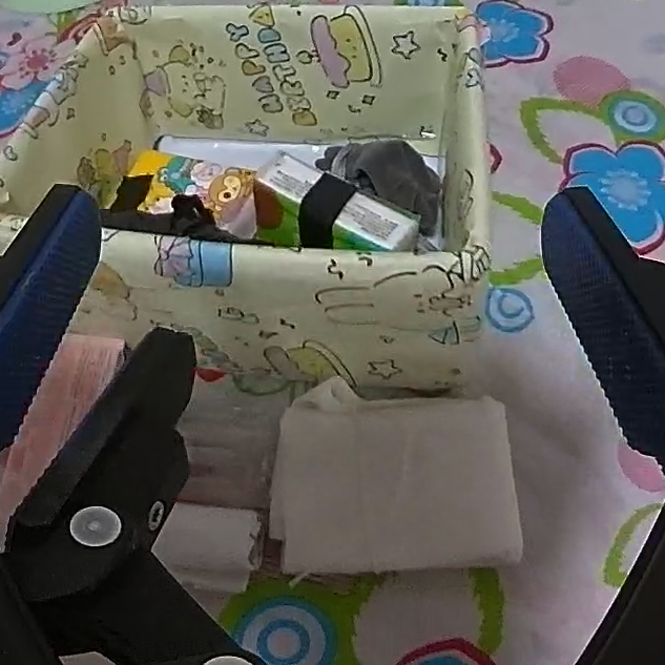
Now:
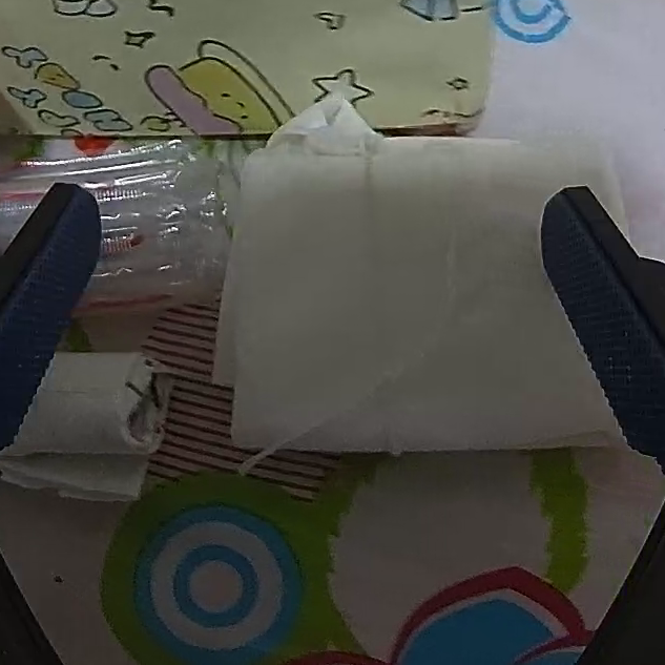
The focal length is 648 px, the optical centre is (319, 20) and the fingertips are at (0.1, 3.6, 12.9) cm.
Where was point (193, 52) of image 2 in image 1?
[299, 343]
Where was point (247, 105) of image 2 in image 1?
[324, 369]
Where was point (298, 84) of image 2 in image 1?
[360, 364]
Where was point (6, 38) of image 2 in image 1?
[177, 321]
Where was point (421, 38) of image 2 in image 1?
[437, 350]
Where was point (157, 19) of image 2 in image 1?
[282, 328]
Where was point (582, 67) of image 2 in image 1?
[537, 352]
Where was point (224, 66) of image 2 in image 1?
[316, 352]
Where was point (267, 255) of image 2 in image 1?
[297, 470]
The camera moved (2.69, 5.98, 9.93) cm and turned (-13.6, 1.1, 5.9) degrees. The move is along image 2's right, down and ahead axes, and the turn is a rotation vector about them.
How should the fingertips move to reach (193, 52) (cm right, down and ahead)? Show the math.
Match in image 1: (299, 343)
Lens distortion: significant, but it mostly cancels in the depth
Without the rotation = (299, 343) rotated by (13.6, -1.1, -5.9) degrees = (312, 170)
Shift in x = 312 − 193 = 119 px
Pixels from centre = 312 − 319 = -7 px
Depth = (focal length × move right − pixels from centre × move ahead) ÷ shift = (648 × 2.69 − (-7) × 9.93) ÷ 119 = (1743.12 − (-69.51)) ÷ 119 = 1812.63 ÷ 119 = 15.2 cm
Right of the camera = (x − centre x) × depth ÷ focal length = (193 − 319) × 15.2 ÷ 648 = -3.0 cm
Down from the camera = (y − centre y) × depth ÷ focal length = (52 − 20) × 15.2 ÷ 648 = 0.8 cm
From the fingertips = (right, down, depth) − fingertips = (-3.0, 0.8, 15.2) − (0.1, 3.6, 12.9) = (-3.1, -2.8, 2.3) cm
Between the fingers? no
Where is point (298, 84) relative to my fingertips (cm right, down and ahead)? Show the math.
Match in image 1: (360, 364)
Lens distortion: too large to triangulate
Estimated depth ≈ 15.3 cm
Right of the camera = (x − centre x) × depth ÷ focal length = (298 − 319) × 15.3 ÷ 648 = -0.5 cm
Down from the camera = (y − centre y) × depth ÷ focal length = (84 − 20) × 15.3 ÷ 648 = 1.5 cm
From the fingertips = (right, down, depth) − fingertips = (-0.5, 1.5, 15.3) − (0.1, 3.6, 12.9) = (-0.6, -2.1, 2.4) cm
Between the fingers? no
